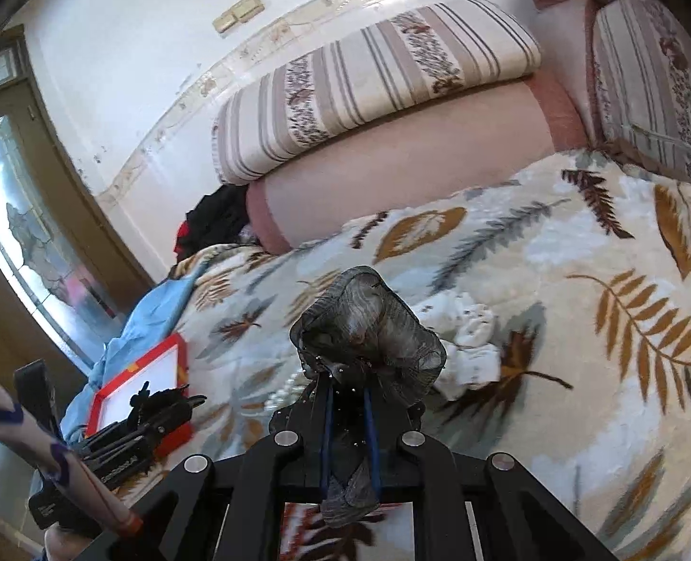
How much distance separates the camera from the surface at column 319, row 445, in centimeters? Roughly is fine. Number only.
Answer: 7
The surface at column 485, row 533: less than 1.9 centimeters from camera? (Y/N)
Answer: N
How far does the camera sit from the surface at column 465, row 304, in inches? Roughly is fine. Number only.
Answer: 9
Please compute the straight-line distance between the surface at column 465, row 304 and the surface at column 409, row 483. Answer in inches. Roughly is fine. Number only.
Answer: 7
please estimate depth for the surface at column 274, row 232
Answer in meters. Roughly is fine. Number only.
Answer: 0.68
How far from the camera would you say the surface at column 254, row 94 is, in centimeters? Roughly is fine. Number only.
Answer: 59
